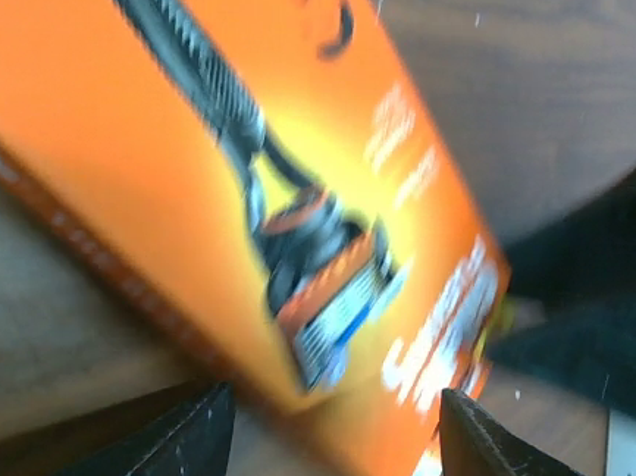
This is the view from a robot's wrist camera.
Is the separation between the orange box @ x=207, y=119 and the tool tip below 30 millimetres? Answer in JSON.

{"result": false}

